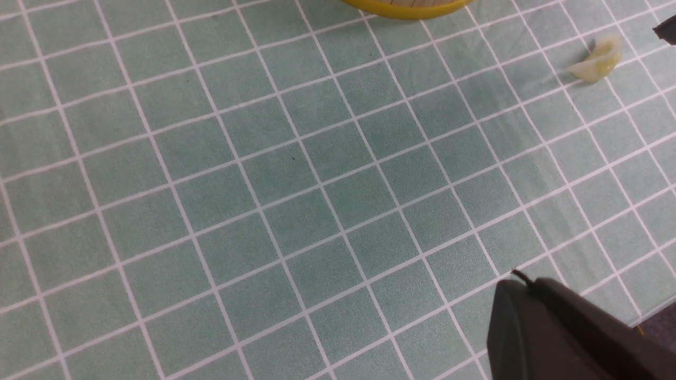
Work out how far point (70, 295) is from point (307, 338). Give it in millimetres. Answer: About 150 mm, straight-line.
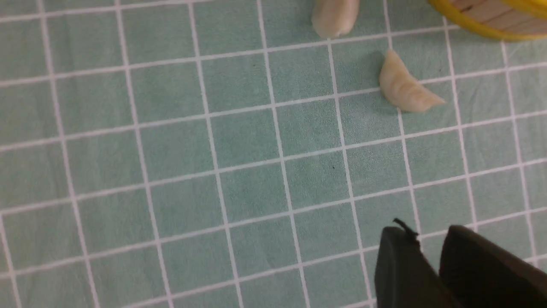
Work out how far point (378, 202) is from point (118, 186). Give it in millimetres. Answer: About 192 mm, straight-line.
